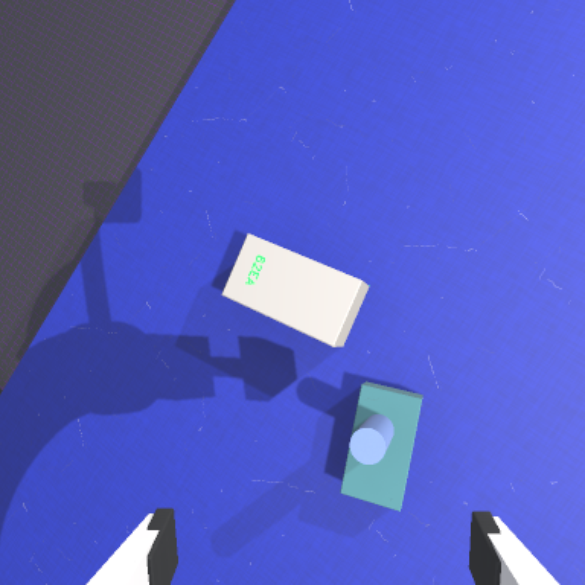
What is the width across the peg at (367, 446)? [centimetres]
1.9 cm
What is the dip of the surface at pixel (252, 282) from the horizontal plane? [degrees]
0 deg
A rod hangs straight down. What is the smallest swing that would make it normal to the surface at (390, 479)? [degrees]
0 deg
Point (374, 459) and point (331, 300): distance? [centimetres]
9.8 cm
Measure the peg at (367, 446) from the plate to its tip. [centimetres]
4.9 cm
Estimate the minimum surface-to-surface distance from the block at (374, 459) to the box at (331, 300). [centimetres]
2.8 cm
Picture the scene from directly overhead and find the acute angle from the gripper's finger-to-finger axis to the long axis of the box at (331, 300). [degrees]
25 deg
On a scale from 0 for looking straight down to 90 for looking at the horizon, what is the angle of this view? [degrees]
17 deg
